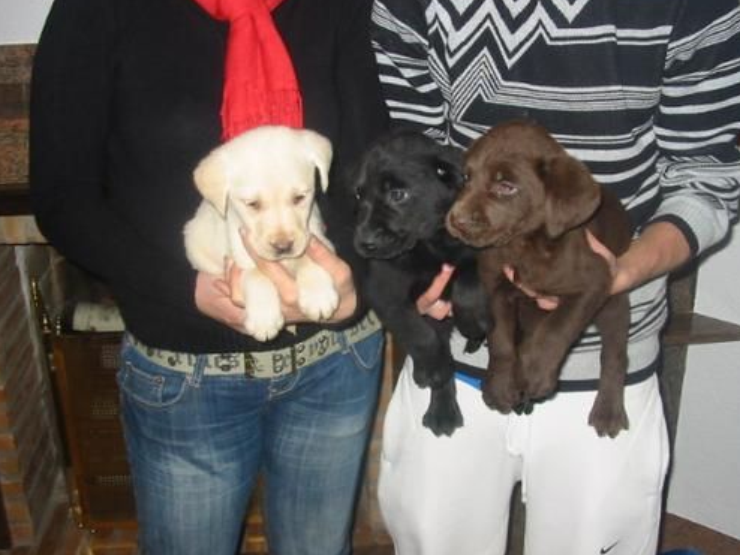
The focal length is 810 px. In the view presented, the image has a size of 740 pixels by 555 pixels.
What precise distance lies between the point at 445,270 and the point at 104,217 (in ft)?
1.85

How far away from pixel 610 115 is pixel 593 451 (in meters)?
0.53

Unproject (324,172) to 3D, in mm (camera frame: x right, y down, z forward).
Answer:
(-70, -162, 1261)

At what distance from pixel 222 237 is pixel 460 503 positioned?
60 cm

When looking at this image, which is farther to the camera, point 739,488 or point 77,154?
point 739,488

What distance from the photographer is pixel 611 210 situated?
1.29 meters

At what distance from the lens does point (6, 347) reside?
8.24ft

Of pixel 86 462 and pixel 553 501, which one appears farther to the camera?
pixel 86 462

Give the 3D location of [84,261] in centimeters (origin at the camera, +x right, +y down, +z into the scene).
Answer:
(-44, -3, 128)

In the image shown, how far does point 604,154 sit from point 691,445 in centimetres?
153

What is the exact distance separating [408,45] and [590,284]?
18.7 inches

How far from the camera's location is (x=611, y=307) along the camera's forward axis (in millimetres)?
1317

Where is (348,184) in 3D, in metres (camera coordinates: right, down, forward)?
(-0.04, -0.15, 1.33)

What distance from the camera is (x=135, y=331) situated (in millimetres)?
1368

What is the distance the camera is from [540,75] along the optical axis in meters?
1.24

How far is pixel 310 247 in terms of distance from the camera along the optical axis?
50.2 inches

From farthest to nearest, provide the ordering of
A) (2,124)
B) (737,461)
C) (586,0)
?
(737,461)
(2,124)
(586,0)

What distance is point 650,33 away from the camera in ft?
3.97

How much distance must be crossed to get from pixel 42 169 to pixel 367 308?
0.56m

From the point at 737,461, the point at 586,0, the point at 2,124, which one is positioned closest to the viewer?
the point at 586,0

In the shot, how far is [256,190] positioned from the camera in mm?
1205

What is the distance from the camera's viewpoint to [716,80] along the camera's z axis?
1.25 metres

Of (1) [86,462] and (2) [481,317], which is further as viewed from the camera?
(1) [86,462]
